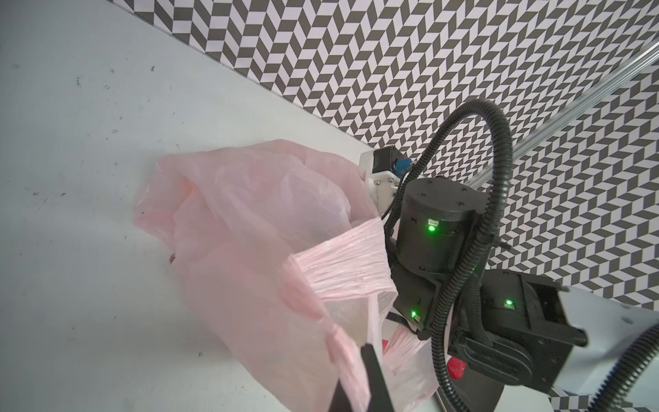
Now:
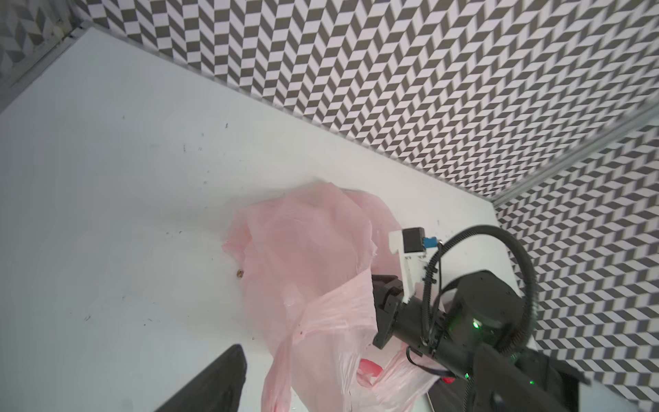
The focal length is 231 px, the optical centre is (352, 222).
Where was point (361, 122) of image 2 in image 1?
[328, 97]
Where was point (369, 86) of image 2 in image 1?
[339, 52]
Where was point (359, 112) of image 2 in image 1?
[327, 85]
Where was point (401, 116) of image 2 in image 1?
[372, 93]
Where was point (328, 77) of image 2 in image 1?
[292, 34]
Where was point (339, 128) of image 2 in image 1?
[303, 103]
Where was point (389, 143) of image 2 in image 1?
[359, 126]
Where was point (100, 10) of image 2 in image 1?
out of view
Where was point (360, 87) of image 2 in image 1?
[329, 51]
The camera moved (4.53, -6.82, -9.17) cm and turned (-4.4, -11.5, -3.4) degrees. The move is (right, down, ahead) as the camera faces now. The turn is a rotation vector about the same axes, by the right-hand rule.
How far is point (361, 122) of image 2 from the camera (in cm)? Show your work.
Match in image 1: (328, 97)
Lens distortion: small, but non-square pixels can throw off triangulation
Depth ≈ 61.5 cm
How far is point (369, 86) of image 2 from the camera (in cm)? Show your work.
Match in image 1: (339, 52)
Lens distortion: small, but non-square pixels can throw off triangulation
Depth ≈ 53.8 cm
